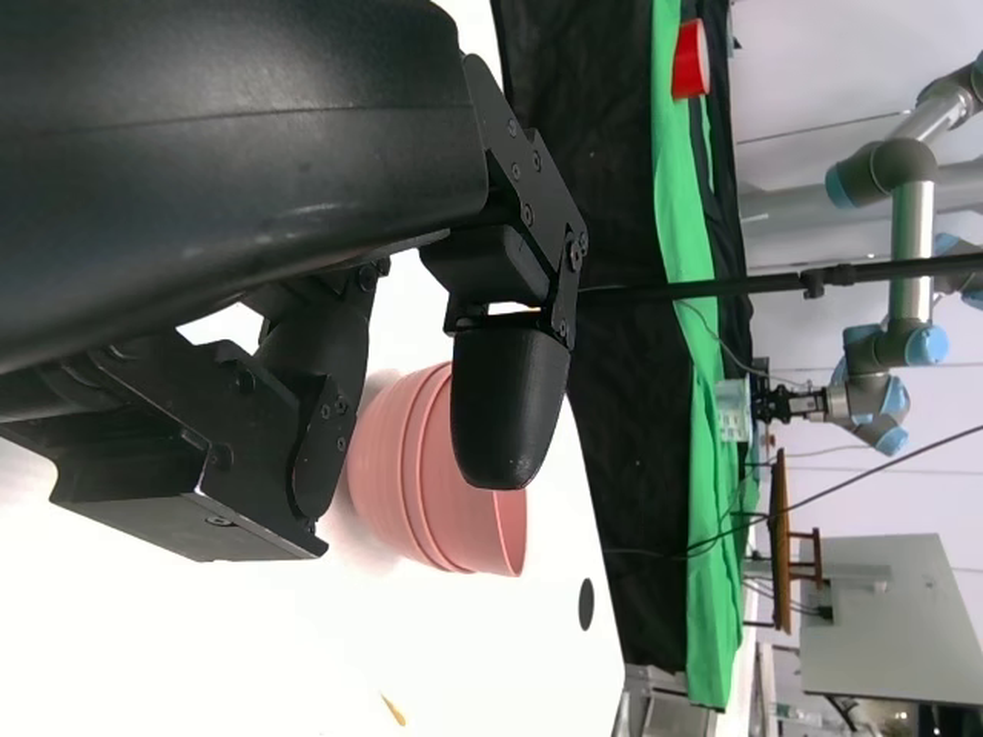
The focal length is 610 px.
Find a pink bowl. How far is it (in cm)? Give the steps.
Location: (374, 453)
Opposite edges: (390, 546), (394, 385)
Size in pixels = sqrt((394 - 390)^2 + (546 - 385)^2) = 161 px
Actual size: about 8.7 cm
Distance from the camera = focal length * actual size / size in pixels = 610 * 8.7 / 161 = 33.0 cm
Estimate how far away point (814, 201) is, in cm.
212.3
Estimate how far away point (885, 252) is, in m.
2.114
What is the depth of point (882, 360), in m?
1.254
